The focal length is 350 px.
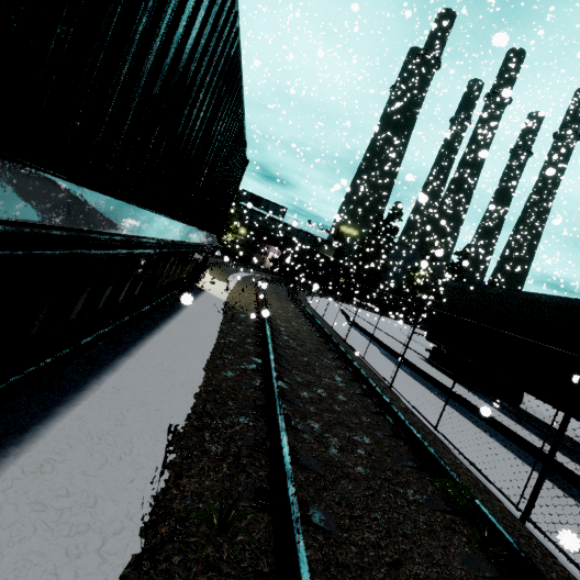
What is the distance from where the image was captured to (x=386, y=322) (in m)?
32.7

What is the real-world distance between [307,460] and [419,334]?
37878mm

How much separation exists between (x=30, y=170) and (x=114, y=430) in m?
2.06

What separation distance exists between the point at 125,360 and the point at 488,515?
156 inches

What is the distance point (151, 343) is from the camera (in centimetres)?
477

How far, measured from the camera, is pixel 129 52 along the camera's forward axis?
2.06 metres

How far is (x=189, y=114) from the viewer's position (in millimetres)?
3618

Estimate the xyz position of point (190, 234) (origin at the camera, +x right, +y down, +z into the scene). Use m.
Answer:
(-1.54, -0.87, 5.49)

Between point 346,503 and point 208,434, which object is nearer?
point 346,503

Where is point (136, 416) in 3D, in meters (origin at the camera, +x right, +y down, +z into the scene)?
(-1.32, 1.10, 3.12)

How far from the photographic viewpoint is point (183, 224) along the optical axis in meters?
5.12

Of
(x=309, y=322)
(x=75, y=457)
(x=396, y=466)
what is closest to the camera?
(x=75, y=457)

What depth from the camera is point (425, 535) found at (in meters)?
3.08

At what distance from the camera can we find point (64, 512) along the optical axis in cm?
202

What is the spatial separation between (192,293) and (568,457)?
975 centimetres

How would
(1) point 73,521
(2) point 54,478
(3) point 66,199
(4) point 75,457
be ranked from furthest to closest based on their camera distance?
1. (4) point 75,457
2. (2) point 54,478
3. (1) point 73,521
4. (3) point 66,199

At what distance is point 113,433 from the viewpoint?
2.79 meters

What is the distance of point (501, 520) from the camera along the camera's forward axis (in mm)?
3939

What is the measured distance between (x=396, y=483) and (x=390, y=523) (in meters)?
0.75

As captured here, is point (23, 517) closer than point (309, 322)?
Yes

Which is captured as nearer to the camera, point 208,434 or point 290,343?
point 208,434

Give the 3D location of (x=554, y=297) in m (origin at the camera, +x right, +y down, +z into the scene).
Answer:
(7.58, 0.20, 9.90)

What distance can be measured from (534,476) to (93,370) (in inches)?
337
